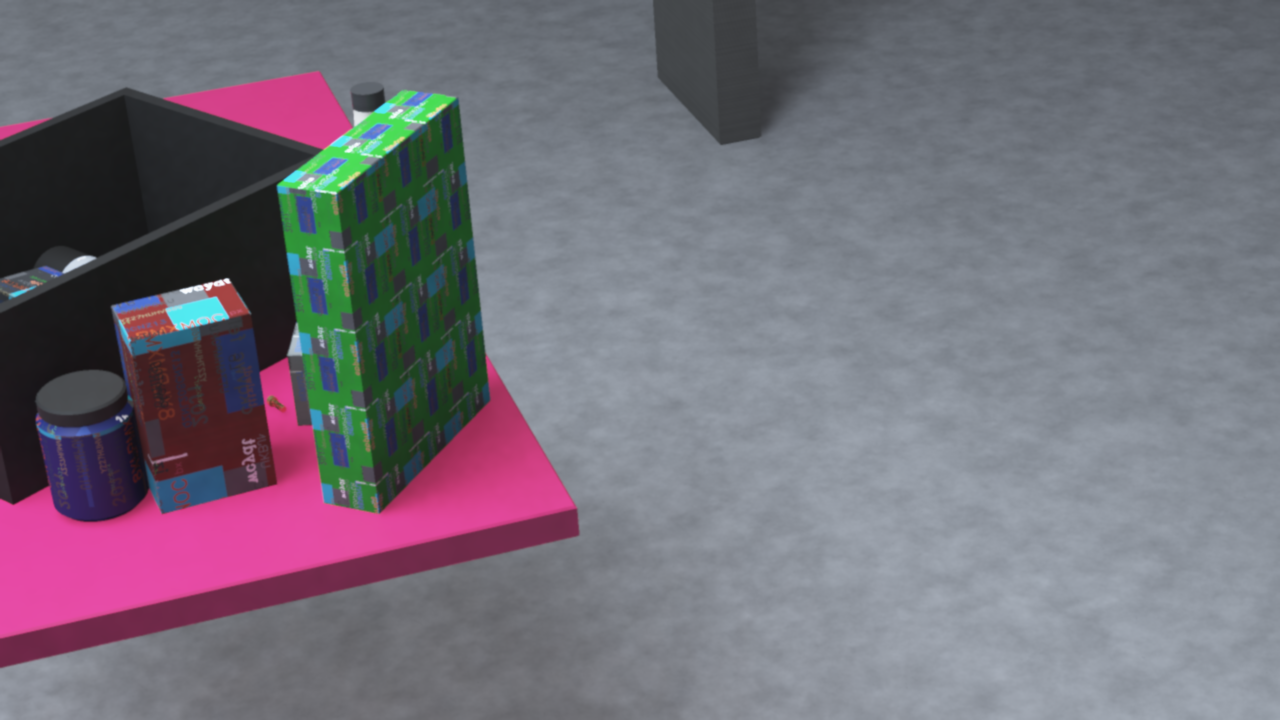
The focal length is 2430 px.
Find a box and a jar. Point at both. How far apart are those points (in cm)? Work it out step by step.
Box: at (386, 297), depth ~ 193.6 cm
Jar: at (91, 446), depth ~ 195.7 cm
Gap in the image plane ~ 26.8 cm
Depth gap = 195.7 - 193.6 = 2.1 cm
Total distance = sqrt(gap in the image plane**2 + depth gap**2) = sqrt(26.8**2 + 2.1**2) = 26.9 cm
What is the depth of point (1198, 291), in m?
4.15
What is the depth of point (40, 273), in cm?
225.0
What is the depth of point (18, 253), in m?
2.32
